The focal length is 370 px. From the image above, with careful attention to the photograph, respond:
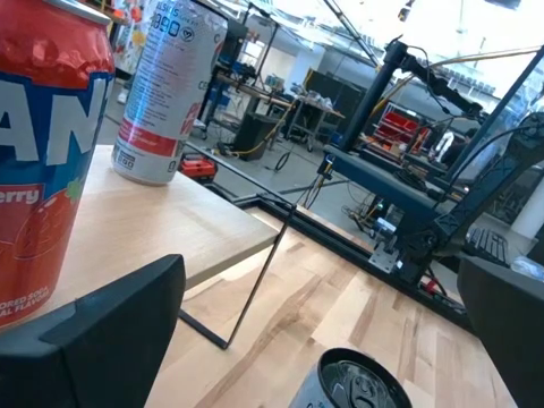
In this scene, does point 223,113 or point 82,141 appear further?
point 223,113

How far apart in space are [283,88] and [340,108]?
794mm

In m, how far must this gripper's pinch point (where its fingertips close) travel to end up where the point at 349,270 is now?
0.655

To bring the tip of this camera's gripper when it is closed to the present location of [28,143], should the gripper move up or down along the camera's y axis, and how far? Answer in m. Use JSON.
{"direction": "up", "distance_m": 0.039}

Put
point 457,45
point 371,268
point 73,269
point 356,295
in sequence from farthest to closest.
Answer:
point 457,45
point 371,268
point 356,295
point 73,269

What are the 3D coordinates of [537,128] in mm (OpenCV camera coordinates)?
(454, -129, 602)

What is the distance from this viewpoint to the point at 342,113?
487.4cm

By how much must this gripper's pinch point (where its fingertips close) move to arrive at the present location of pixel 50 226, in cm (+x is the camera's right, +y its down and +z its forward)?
(-9.7, -1.2, 3.0)

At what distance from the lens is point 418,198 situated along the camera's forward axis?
3.380 feet

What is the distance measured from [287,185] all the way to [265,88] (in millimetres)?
1672

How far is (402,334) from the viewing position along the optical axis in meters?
0.587

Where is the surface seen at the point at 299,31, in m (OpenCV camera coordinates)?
(0.364, -2.242, 4.756)

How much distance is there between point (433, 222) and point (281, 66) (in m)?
4.660

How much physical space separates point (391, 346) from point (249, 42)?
482.9 centimetres

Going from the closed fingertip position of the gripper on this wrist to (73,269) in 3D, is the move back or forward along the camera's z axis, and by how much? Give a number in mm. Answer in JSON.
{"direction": "forward", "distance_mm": 89}

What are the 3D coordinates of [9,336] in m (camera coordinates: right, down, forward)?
(-0.044, 0.022, 0.063)

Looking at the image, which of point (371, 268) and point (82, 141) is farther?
point (371, 268)

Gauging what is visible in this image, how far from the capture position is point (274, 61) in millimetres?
4948

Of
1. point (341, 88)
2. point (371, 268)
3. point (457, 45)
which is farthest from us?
point (341, 88)

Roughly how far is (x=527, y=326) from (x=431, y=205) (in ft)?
3.260

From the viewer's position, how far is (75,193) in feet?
0.476

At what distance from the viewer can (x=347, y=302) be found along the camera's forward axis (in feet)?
2.007

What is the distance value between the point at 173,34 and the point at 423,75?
1119mm

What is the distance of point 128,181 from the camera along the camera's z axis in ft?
1.054

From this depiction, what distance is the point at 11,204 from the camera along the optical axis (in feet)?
0.402

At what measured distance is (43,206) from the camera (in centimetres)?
13.2

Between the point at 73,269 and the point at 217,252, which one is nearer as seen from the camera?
the point at 73,269
